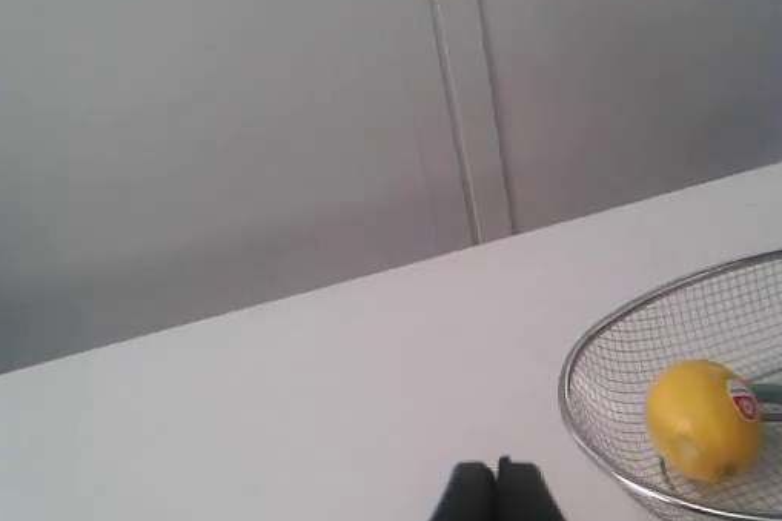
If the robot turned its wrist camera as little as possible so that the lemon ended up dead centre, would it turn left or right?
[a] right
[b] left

[a]

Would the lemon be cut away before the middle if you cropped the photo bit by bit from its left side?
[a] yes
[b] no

[b]

